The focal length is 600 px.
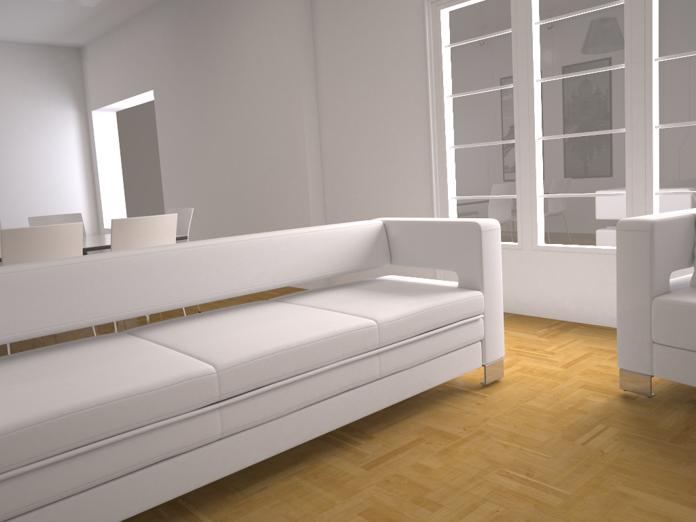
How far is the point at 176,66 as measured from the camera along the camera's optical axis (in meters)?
7.62

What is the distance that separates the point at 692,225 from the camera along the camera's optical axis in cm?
282

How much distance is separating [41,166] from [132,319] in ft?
18.6

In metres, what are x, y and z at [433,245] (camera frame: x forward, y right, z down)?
(3.17, 0.45, -0.01)

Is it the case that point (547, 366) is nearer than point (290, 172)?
Yes

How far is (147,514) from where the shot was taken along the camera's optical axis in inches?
81.2

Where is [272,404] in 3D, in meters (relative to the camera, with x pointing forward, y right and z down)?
(2.14, -0.27, 0.56)

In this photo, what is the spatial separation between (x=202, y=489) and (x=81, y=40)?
9090 mm

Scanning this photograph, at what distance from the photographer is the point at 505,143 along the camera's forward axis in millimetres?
4520

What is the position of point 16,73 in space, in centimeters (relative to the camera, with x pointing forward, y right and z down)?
(932, -513, -270)

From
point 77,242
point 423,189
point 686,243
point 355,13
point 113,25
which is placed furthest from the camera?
point 113,25

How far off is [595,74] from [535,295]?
1582mm

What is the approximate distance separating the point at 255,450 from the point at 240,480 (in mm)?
234

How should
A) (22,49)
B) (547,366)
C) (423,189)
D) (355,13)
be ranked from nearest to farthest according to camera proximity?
(547,366) < (423,189) < (355,13) < (22,49)

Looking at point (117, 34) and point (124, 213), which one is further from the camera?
point (124, 213)

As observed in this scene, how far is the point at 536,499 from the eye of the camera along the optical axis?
201 centimetres

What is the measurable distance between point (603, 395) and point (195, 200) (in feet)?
19.4

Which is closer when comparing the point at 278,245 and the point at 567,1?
the point at 278,245

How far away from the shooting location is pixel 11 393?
1.80 metres

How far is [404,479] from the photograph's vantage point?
219cm

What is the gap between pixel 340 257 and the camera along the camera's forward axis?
3.16m

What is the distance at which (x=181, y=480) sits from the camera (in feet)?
6.31

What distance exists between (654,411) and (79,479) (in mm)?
2310
